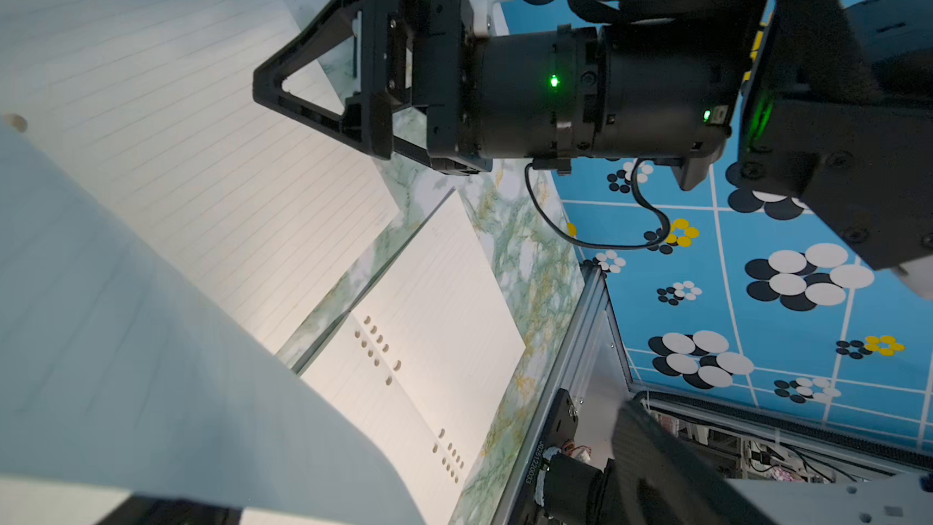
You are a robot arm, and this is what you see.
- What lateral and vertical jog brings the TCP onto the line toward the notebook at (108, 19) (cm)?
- Just 14.6 cm to the left and 8.7 cm up.
